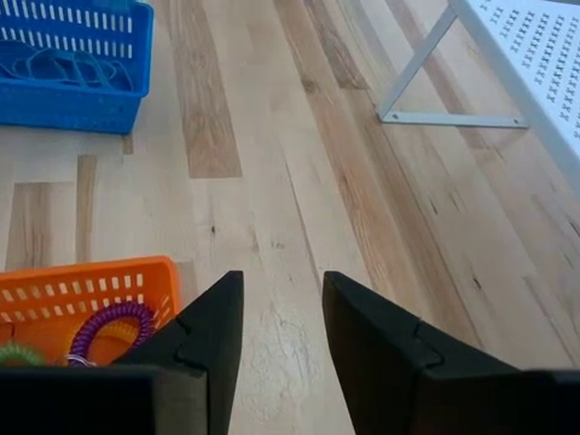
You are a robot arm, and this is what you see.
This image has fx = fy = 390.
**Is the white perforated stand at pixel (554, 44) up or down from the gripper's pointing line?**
It's up in the gripper's frame.

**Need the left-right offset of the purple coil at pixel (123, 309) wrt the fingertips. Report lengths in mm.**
Just about 87 mm to the left.

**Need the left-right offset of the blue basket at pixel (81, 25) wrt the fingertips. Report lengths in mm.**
Just about 157 mm to the left.

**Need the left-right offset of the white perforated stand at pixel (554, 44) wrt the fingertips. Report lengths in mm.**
Just about 220 mm to the right.

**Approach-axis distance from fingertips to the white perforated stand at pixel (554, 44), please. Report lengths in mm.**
227 mm in the pointing direction.

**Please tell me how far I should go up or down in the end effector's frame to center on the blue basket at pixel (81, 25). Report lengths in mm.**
The gripper should go 94 mm up.

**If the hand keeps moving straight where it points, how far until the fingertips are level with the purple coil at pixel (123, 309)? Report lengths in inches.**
Looks like 4.3 in.

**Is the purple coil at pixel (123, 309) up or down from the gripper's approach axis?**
It's down in the gripper's frame.

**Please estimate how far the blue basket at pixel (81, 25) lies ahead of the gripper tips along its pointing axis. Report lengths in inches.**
I'd say 11.2 in.

